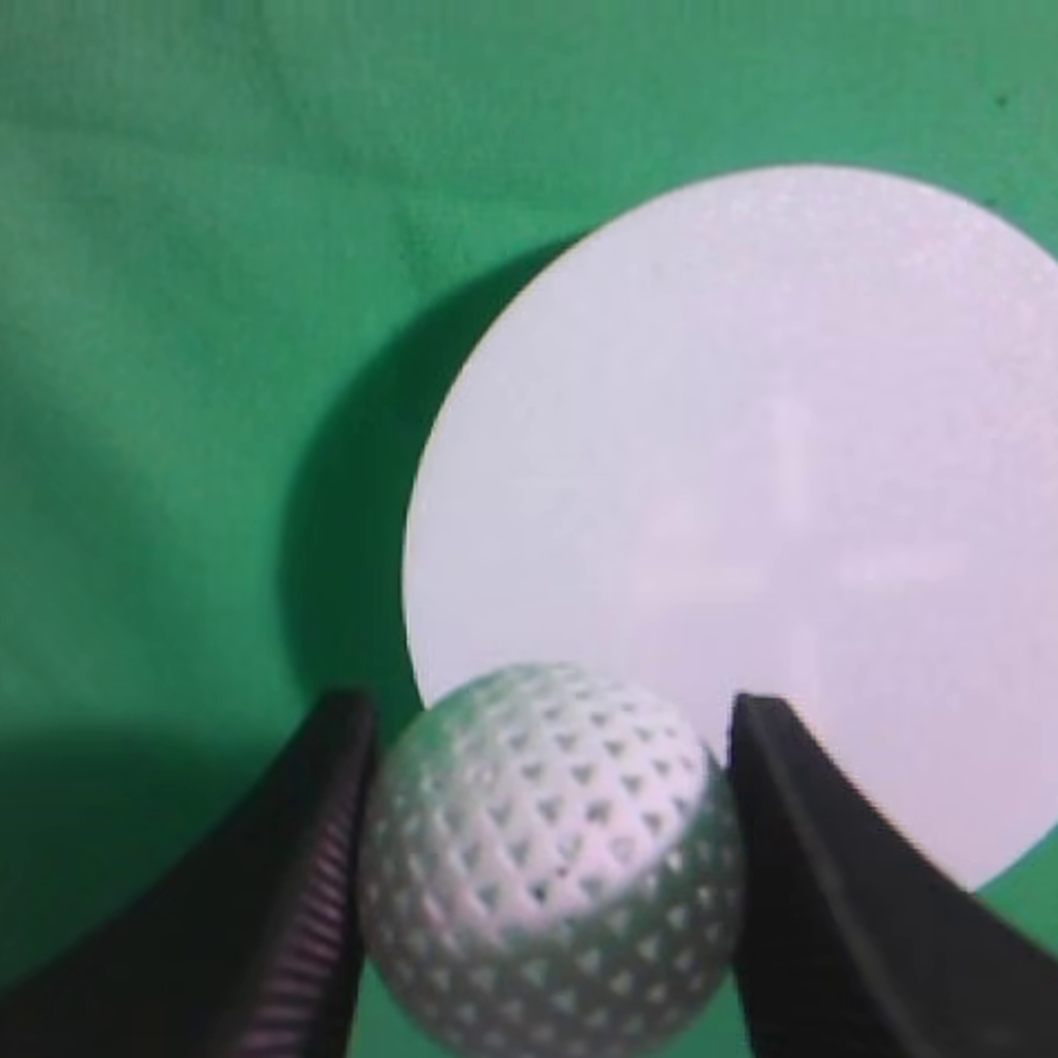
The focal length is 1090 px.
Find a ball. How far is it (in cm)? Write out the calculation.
Position in the image: (552, 854)
Edges: (363, 865), (739, 865)
Size in pixels = 739 - 363 = 376 px
True size ~ 3.4 cm
Distance from the camera = focal length * true size / size in pixels = 1090 * 3.4 / 376 = 9.9 cm
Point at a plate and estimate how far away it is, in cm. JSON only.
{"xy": [830, 492], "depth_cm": 16.7}
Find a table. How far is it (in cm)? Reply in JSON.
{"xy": [76, 401], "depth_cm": 17.9}
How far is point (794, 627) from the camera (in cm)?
16.9
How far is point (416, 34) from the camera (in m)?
0.172
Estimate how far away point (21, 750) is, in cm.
18.4
